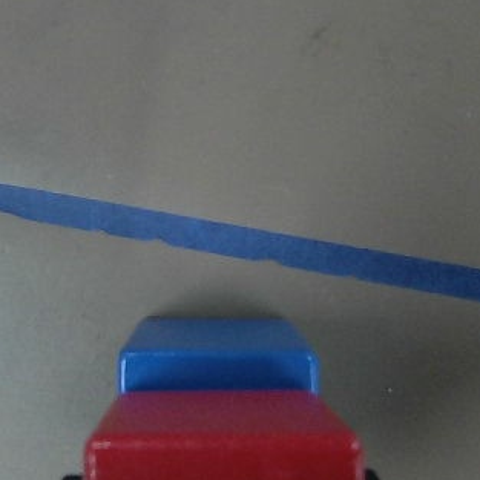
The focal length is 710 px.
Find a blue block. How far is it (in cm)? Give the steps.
Location: (170, 353)
Endpoints: (120, 354), (315, 356)
Apparent span = sqrt((315 - 120)**2 + (356 - 354)**2) = 195 px
Real span ~ 4.8 cm
Distance = focal length * real span / apparent span = 710 * 4.8 / 195 = 17.5 cm
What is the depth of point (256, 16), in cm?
21.7
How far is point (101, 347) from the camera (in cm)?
22.7
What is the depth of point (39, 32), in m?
0.221
